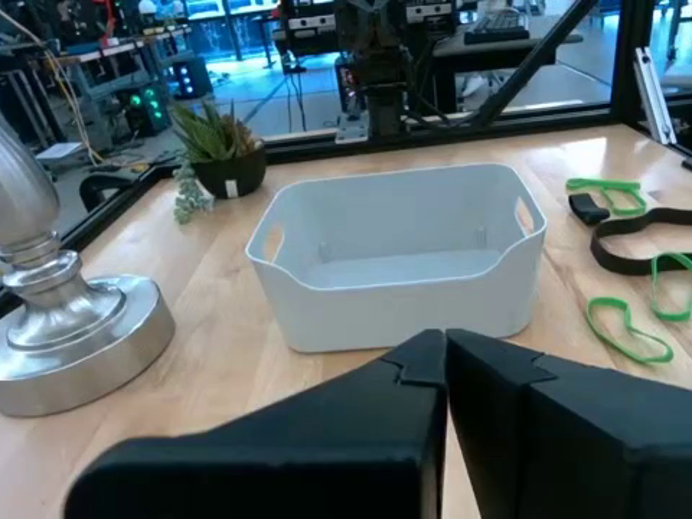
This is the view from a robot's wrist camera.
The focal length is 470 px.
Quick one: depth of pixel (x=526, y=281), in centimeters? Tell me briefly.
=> The range from the camera to pixel (x=526, y=281) is 29.2 cm.
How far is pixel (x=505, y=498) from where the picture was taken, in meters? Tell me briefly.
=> From the viewpoint of this photo, pixel (x=505, y=498) is 0.068 m away.
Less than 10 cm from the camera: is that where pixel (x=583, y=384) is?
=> Yep.
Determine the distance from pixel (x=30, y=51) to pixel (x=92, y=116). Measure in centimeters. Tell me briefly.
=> The distance from pixel (x=30, y=51) to pixel (x=92, y=116) is 54.2 cm.
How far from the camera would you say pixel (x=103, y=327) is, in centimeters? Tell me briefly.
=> Looking through the camera, pixel (x=103, y=327) is about 35.0 cm away.
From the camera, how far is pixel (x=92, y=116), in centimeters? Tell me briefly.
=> Pixel (x=92, y=116) appears at a camera distance of 379.8 cm.
